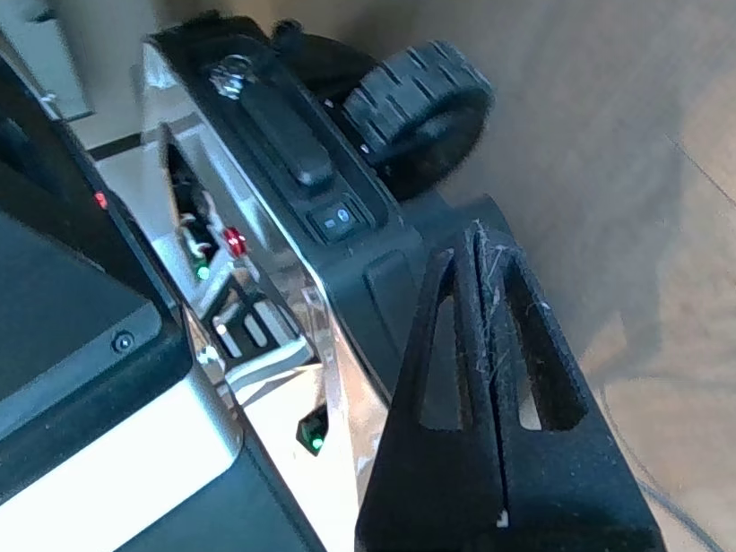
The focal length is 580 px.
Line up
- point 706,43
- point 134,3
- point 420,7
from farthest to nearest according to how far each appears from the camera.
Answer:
point 134,3, point 420,7, point 706,43

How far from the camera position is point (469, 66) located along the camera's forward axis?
47.9 centimetres

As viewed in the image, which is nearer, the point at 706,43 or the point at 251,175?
the point at 706,43

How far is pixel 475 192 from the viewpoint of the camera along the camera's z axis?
57.9 centimetres

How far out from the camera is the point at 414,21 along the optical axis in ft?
1.793

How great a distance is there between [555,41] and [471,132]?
4.06 inches

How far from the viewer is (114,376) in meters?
0.311

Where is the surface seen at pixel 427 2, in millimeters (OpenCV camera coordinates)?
(54, -250, 520)

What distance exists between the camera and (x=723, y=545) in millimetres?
484

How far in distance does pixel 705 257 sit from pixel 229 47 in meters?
0.383

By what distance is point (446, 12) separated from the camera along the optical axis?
0.504 metres

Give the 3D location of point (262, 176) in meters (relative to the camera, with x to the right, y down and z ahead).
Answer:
(-0.072, -0.068, 0.403)

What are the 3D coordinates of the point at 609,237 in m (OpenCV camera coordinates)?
(0.197, -0.031, 0.450)

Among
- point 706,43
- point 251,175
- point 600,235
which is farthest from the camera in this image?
point 600,235

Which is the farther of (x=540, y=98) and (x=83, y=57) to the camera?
(x=83, y=57)

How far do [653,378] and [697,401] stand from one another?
40 mm

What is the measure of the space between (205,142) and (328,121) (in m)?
0.095

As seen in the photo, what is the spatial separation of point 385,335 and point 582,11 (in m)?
0.263

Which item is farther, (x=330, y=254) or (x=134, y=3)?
(x=134, y=3)

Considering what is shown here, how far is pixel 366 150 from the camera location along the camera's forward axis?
442mm

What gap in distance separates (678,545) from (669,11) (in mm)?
497

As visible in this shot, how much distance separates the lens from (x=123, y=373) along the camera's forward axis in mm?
311

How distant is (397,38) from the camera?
1.913ft
